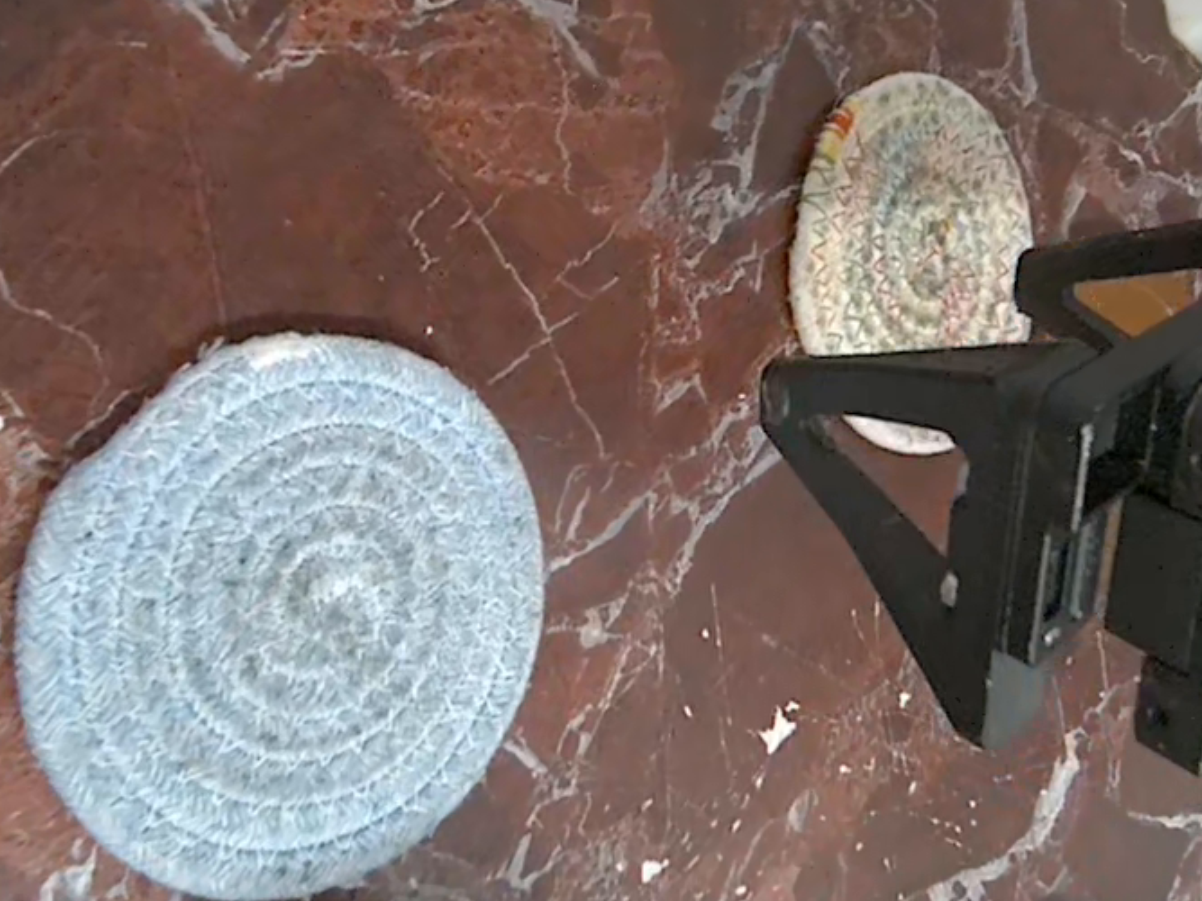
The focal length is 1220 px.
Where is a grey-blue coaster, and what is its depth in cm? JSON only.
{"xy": [282, 568], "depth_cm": 24.2}
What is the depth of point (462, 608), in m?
0.27
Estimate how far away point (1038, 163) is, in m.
0.41
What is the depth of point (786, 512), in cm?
33.5
